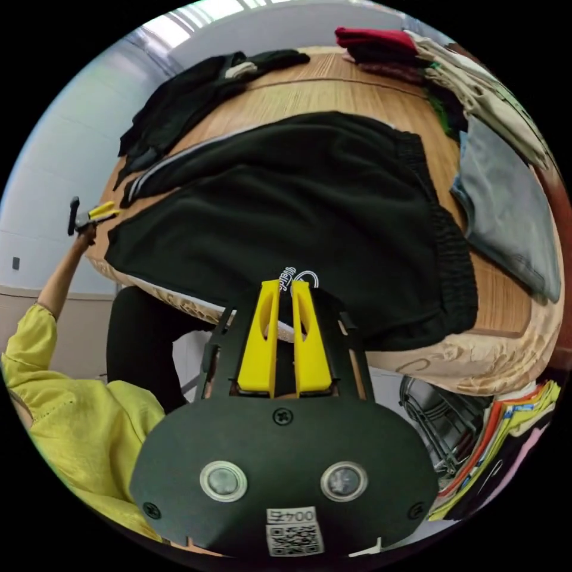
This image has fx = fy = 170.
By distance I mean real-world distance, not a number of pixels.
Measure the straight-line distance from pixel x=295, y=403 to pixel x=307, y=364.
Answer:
I get 21mm.
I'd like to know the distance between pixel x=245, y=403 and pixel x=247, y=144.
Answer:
Around 236mm.
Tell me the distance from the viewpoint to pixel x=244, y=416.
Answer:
I'd estimate 43mm.
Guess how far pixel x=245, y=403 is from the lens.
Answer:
Depth: 47mm.
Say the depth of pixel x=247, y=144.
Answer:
Pixel x=247, y=144 sits about 150mm away.
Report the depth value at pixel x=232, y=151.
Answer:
It's about 156mm away.
